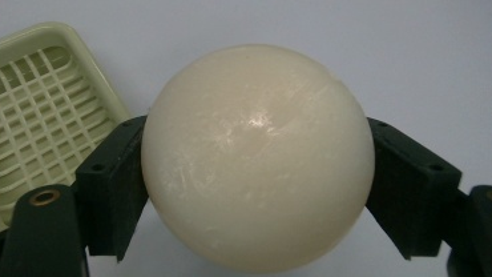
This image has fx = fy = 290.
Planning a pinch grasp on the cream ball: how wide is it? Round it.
About 6 centimetres.

